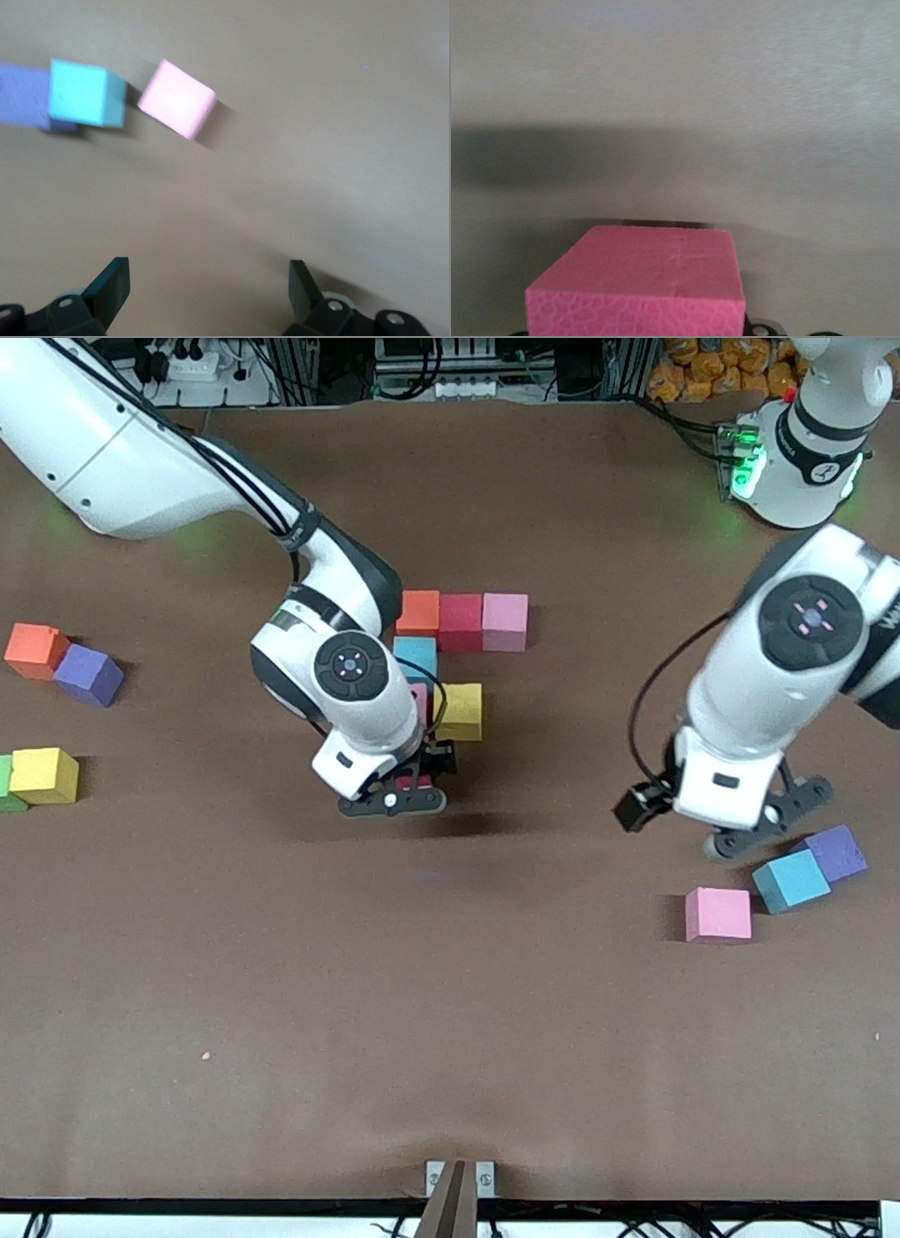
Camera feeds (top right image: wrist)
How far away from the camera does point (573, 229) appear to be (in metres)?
0.172

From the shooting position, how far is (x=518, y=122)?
0.544 feet

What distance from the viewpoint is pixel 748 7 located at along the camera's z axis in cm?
14.9

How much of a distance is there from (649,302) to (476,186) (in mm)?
129

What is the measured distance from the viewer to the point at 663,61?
15.6cm

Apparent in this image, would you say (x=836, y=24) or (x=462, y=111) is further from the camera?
(x=462, y=111)

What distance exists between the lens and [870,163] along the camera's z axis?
0.509ft

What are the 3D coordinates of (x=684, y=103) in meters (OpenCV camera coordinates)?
(0.004, -0.029, 0.158)

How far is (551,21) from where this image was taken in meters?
0.157

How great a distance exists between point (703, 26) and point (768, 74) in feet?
0.117

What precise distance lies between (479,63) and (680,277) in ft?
0.458

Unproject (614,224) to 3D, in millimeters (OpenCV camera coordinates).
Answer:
(-30, 28, 169)

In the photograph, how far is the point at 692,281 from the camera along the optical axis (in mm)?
99

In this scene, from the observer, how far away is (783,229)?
0.163 meters

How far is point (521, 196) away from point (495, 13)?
0.284ft

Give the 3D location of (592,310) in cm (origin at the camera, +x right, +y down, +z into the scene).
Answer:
(-2.2, 3.8, 9.0)

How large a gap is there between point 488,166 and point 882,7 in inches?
7.70

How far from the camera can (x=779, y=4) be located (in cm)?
14.8

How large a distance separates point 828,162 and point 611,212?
0.346 ft
